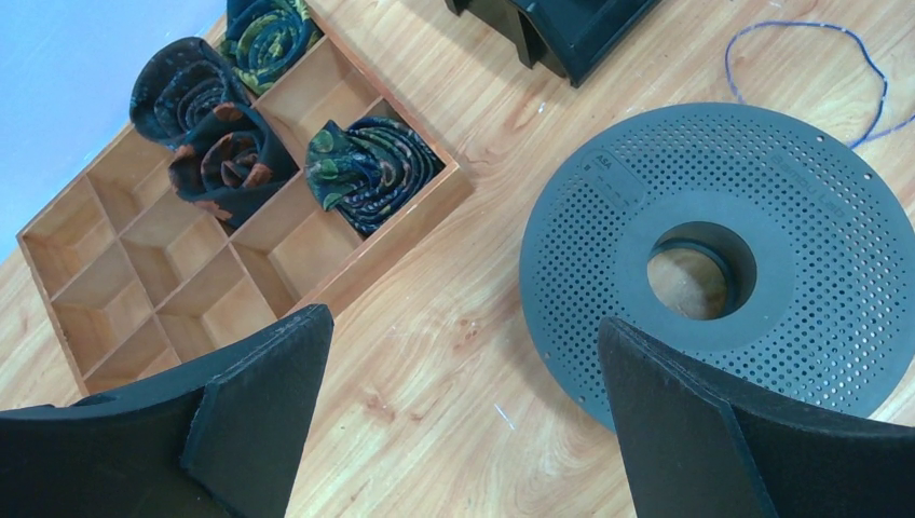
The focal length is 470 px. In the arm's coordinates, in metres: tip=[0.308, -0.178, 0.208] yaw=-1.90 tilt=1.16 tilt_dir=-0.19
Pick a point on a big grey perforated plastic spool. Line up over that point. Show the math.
Big grey perforated plastic spool: pixel (700, 167)
Going straight down, the gripper lands at: (530, 353)
Offset right in the image ≈ 0.099 m
Offset up in the image ≈ 0.103 m
Image right, in the arm's axes = (cos(yaw), sin(yaw)) = (cos(-1.90), sin(-1.90)) = (-0.323, -0.946)
Image up, in the arm's axes = (-sin(yaw), cos(yaw)) = (0.946, -0.323)
Move = offset right × image right + offset up × image up = 0.099 × (-0.323, -0.946) + 0.103 × (0.946, -0.323) = (0.065, -0.127) m
Goal = tip + move = (0.308, -0.178) + (0.065, -0.127) = (0.373, -0.305) m
Length of the move = √(0.065² + (-0.127)²) = 0.143 m
Lined up before moving (within 0.02 m)? 0.143 ≥ 0.02, so no
